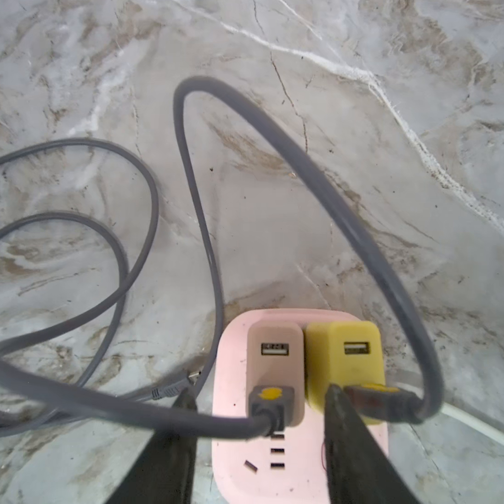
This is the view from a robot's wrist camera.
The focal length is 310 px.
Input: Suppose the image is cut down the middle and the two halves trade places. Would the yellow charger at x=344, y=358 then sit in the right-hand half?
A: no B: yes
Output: A
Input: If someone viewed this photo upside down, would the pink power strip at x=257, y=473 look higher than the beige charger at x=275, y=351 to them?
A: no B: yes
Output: B
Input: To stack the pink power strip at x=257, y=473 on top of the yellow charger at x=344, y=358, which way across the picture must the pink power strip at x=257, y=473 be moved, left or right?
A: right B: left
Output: A
